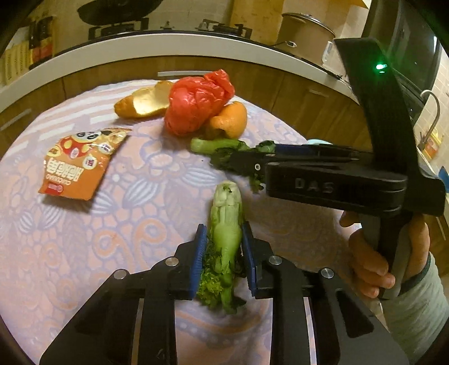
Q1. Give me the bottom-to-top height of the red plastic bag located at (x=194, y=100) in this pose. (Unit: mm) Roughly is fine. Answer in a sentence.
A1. I'd say 72 mm.

